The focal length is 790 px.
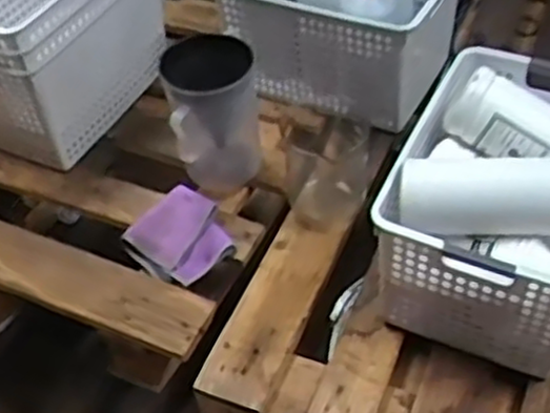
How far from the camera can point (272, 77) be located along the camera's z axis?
1.32m

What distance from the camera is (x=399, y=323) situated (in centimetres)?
101.5

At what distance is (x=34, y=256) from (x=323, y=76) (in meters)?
0.52

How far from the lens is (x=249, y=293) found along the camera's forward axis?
107.7 cm

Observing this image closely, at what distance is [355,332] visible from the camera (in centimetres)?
103.4

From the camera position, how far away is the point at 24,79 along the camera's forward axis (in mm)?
1122

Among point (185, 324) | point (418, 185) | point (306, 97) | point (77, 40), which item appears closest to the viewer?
point (418, 185)

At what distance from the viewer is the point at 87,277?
1106mm

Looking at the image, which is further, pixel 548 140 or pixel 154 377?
pixel 154 377

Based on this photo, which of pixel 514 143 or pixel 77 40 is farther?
pixel 77 40

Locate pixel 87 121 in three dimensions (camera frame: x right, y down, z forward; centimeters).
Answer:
(-29.6, -13.4, 126.7)

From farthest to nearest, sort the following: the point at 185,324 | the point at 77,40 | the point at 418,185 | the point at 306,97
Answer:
the point at 306,97 → the point at 77,40 → the point at 185,324 → the point at 418,185

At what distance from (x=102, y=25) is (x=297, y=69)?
308 millimetres

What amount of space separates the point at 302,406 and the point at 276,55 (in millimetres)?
574

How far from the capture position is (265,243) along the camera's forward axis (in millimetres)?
1158

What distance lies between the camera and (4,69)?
3.679 ft

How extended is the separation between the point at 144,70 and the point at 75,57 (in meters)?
0.18

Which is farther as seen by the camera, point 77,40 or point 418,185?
point 77,40

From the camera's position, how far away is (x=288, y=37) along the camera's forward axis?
48.42 inches

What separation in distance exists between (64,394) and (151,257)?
608 mm

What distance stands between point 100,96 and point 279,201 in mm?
328

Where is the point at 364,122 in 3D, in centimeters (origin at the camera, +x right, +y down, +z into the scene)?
(14.2, -13.4, 127.1)

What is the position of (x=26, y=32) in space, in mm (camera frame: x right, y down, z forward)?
(-329, -231, 1071)
